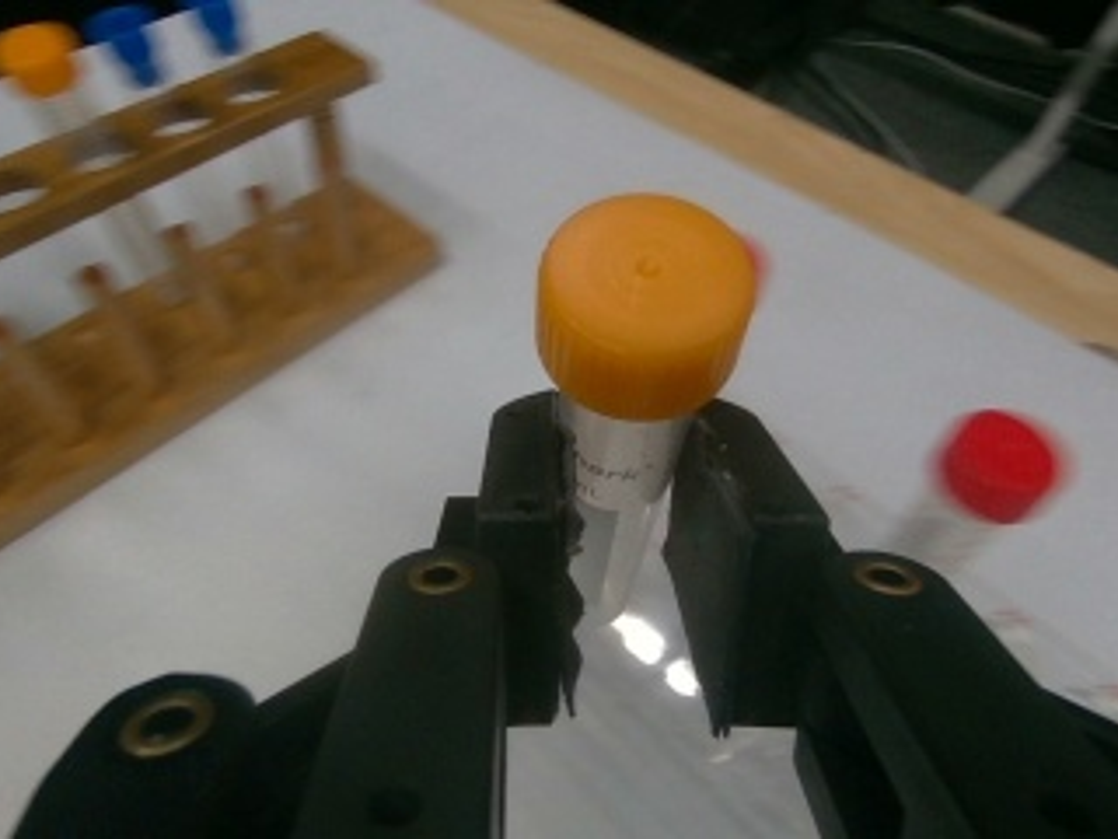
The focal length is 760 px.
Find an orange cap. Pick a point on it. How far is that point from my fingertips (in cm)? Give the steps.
Where the fingertips would meet: at (604, 462), depth ~ 11.2 cm
Orange cap: at (644, 263), depth ~ 5.8 cm
Ahead = object depth - fingertip depth = 5.8 - 11.2 = -5.4 cm
Right of the fingertips ~ -0.1 cm
Down from the fingertips ~ -1.8 cm
Straight-line distance = sqrt(ahead**2 + right**2 + down**2) = sqrt((-5.4)**2 + (-0.1)**2 + (-1.8)**2) = 5.7 cm
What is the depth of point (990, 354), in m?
0.332
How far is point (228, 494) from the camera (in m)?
0.275
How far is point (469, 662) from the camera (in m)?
0.060
